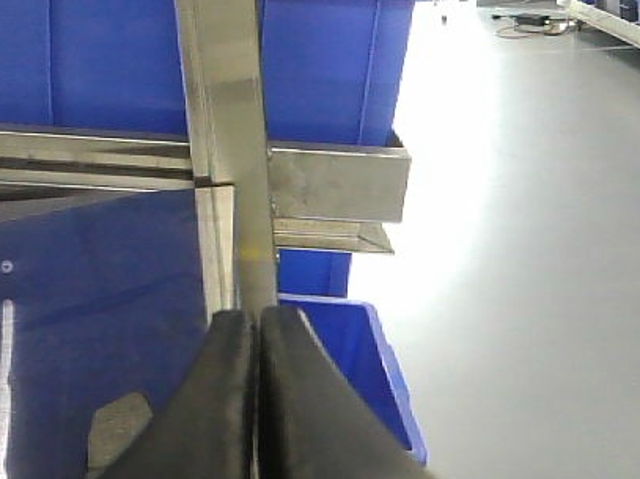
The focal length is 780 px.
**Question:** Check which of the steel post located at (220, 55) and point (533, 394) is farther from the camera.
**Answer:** Probably point (533, 394).

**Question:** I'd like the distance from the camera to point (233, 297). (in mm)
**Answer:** The camera is 498 mm from point (233, 297).

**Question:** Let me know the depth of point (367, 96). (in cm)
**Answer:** It's about 75 cm away.

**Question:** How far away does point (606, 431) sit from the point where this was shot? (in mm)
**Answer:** Point (606, 431) sits about 1808 mm away.

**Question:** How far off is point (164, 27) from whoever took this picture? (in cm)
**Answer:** 67 cm or so.

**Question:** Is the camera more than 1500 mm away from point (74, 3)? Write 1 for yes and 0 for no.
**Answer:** 0

